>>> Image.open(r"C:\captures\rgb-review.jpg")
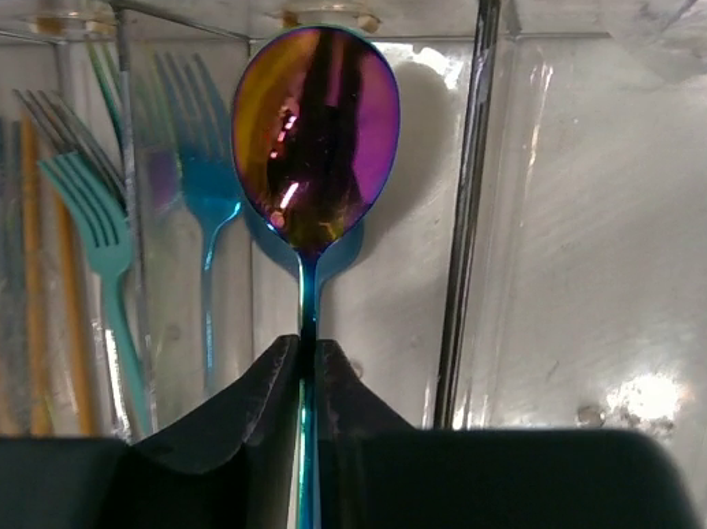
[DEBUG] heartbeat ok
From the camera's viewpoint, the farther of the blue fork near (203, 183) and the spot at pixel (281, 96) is the blue fork near (203, 183).
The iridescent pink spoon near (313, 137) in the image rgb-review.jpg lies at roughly 12.6 cm from the camera.
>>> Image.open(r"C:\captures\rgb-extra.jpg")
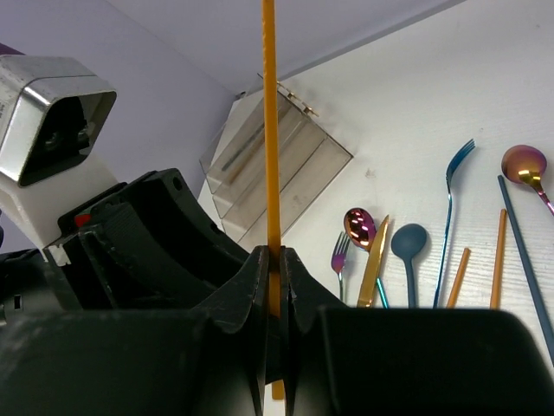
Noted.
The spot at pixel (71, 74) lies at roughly 13.0 cm from the camera.
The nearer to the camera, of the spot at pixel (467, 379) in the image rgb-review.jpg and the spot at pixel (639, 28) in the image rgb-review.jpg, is the spot at pixel (639, 28) in the image rgb-review.jpg.
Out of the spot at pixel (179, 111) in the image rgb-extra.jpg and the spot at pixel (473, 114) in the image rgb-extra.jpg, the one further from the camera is the spot at pixel (179, 111) in the image rgb-extra.jpg.
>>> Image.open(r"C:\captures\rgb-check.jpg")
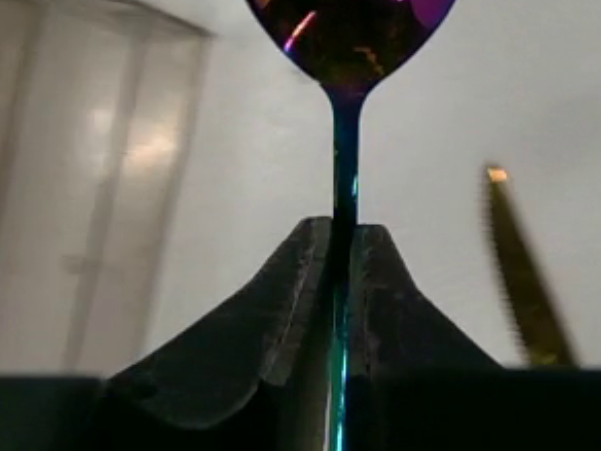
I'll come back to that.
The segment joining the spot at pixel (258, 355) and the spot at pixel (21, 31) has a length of 30.6 cm.
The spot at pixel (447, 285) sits 31.6 cm from the camera.
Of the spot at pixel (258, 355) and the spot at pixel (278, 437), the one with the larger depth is the spot at pixel (258, 355).
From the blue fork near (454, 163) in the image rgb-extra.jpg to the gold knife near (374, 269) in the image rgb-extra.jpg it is 14.5 cm.
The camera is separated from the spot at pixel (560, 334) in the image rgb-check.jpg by 30.5 cm.
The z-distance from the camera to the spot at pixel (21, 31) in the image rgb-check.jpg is 35.2 cm.
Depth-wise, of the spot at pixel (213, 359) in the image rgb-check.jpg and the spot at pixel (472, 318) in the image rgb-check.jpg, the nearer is the spot at pixel (213, 359) in the image rgb-check.jpg.
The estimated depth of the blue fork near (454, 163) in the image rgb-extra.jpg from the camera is 36.6 cm.
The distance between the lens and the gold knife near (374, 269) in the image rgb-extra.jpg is 39.3 cm.
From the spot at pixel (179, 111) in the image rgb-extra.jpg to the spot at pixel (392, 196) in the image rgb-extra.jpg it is 59.5 cm.
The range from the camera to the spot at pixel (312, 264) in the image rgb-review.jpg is 13.4 cm.
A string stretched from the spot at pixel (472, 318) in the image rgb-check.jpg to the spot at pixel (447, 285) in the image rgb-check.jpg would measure 1.6 cm.
